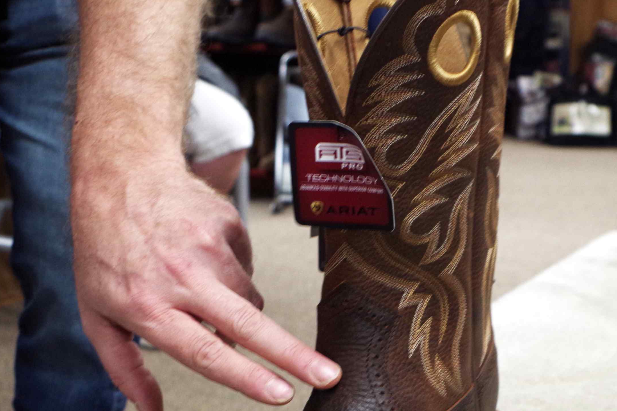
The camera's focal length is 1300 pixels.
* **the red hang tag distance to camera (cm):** 80.6
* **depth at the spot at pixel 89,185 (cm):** 80.6
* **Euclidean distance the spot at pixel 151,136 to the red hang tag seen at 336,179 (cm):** 12.2
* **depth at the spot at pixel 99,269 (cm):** 77.9
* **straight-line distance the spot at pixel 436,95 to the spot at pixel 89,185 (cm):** 22.2
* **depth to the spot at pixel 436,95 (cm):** 80.3
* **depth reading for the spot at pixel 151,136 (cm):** 82.2
